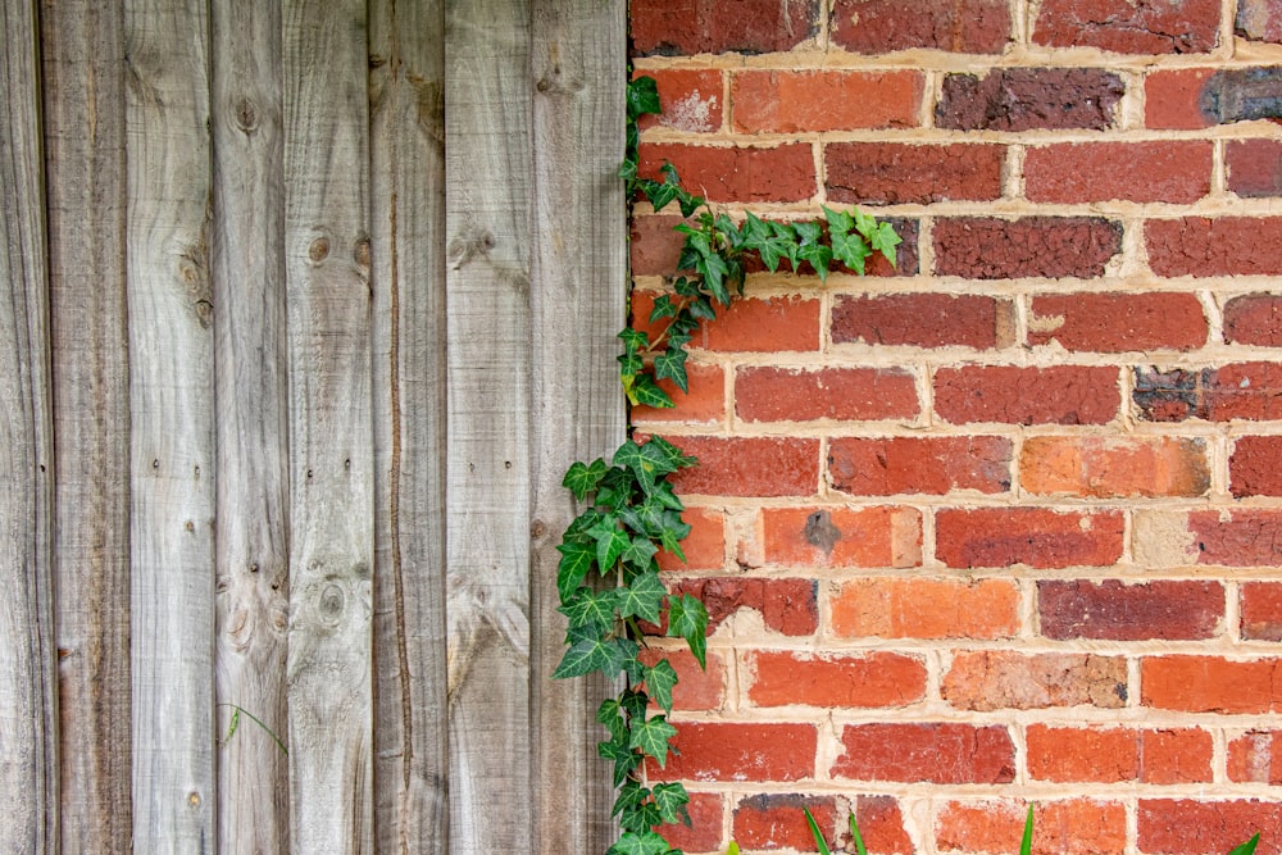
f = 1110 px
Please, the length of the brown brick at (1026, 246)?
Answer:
23 centimeters
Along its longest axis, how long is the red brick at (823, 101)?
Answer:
23 centimeters
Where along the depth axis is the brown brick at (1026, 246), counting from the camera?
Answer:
136 centimeters
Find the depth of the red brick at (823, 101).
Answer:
136 centimeters
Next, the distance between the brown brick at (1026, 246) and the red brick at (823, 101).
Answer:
30 centimeters
